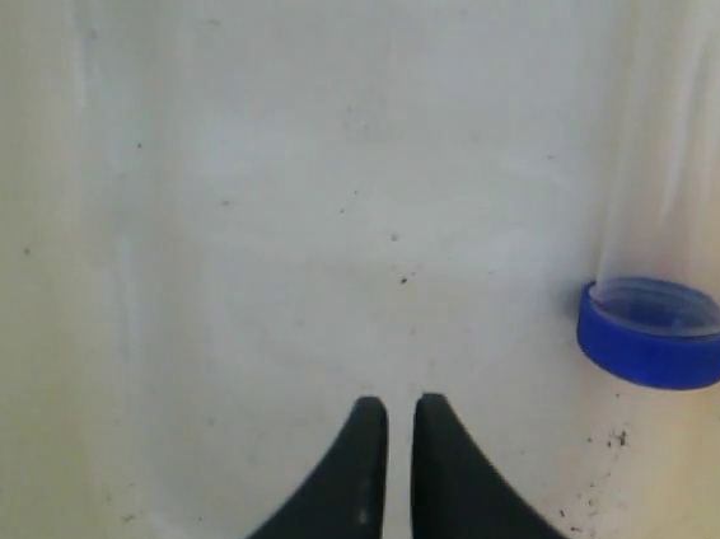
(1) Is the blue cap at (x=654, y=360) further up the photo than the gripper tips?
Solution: Yes.
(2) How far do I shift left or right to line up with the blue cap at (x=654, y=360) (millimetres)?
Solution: Right 54 mm.
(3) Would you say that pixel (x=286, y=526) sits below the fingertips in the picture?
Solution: Yes.
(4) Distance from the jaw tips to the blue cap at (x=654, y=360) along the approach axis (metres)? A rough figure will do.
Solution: 0.02 m.
